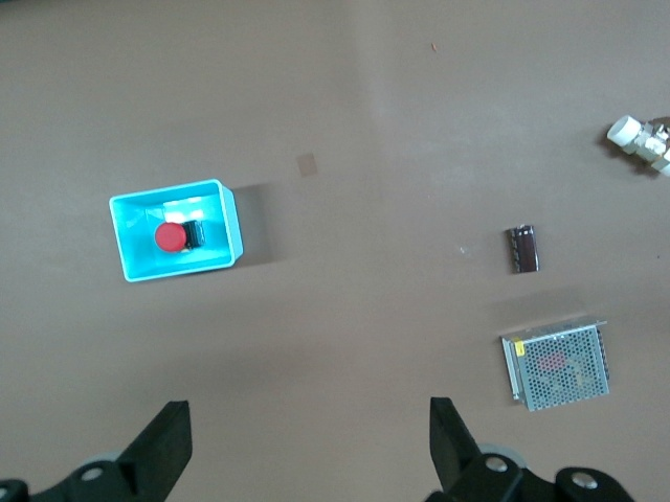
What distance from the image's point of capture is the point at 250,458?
603 millimetres

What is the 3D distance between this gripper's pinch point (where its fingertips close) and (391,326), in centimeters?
42.4

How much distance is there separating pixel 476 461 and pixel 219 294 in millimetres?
517

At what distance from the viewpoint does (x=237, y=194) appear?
1.861 feet

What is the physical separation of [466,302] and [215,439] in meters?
0.421

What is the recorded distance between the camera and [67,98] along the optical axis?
1.843 feet

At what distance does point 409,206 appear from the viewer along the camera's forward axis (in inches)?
22.08

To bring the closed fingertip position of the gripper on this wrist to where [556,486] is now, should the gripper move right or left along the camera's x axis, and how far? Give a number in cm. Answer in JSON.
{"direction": "right", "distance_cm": 6.5}

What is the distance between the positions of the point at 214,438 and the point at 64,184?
1.405 ft

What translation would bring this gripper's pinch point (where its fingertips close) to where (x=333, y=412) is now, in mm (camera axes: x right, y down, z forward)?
(3, 168, 428)

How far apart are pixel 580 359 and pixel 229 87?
0.602 meters

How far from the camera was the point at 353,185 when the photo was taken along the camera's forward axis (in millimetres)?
561

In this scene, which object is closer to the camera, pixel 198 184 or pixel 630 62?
pixel 198 184

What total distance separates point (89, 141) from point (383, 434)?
0.595m

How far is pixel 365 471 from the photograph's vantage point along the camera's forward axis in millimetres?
599

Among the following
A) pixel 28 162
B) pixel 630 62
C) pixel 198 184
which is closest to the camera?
pixel 198 184

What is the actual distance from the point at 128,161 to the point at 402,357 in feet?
1.567

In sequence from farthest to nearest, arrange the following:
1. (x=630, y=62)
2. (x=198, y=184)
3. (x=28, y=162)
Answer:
1. (x=28, y=162)
2. (x=630, y=62)
3. (x=198, y=184)

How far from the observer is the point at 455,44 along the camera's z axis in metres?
0.538

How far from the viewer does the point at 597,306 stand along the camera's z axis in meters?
0.565

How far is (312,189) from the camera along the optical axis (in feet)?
1.848

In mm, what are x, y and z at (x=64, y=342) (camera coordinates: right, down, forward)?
(-405, 129, 595)

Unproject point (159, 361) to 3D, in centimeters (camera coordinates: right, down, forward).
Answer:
(-26.2, 15.6, 59.3)

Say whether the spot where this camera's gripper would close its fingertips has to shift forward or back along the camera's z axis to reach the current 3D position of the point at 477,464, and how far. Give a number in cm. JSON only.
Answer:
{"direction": "back", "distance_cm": 5.9}

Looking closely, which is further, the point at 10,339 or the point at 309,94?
the point at 10,339

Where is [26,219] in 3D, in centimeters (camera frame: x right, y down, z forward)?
(-44.9, -5.3, 57.9)

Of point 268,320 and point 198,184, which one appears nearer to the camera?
point 198,184
